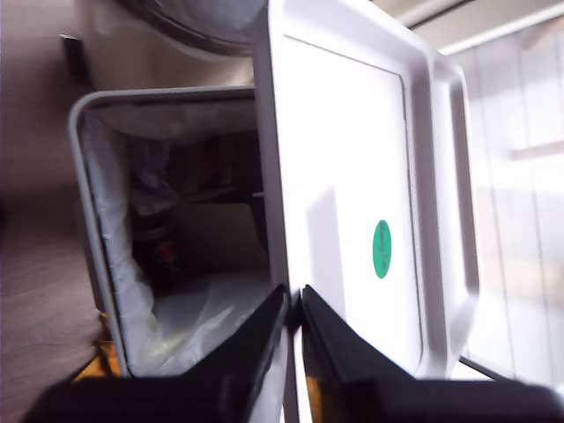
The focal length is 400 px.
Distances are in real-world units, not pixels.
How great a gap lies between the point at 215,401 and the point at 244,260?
49.5 centimetres

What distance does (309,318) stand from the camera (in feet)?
0.343

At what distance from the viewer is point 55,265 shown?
875mm

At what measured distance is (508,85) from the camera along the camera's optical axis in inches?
21.07

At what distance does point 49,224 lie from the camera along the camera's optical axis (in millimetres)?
864

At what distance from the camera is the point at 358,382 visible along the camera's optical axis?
6.4 cm

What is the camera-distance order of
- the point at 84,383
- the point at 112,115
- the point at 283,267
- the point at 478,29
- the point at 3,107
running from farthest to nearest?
1. the point at 3,107
2. the point at 478,29
3. the point at 112,115
4. the point at 283,267
5. the point at 84,383

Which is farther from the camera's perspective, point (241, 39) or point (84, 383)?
point (241, 39)

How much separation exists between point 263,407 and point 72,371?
100.4cm

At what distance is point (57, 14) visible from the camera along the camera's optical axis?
2.784 ft

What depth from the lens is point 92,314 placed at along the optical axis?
914 millimetres

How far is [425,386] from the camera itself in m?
0.056

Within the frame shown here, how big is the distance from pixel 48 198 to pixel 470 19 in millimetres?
847

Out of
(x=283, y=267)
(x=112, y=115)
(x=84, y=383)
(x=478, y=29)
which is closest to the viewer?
(x=84, y=383)

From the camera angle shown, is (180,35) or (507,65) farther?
(507,65)

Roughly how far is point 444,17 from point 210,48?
1.128ft

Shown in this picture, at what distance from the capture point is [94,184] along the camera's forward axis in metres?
0.299

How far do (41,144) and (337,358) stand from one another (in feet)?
3.095

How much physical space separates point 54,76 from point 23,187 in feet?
0.798

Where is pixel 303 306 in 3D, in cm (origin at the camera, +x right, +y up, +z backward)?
(0.5, -2.7, -11.3)

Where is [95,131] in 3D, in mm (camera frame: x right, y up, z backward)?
(-144, 60, -304)

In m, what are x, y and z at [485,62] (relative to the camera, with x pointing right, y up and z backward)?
(0.268, 0.203, -0.546)

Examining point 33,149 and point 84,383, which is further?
point 33,149
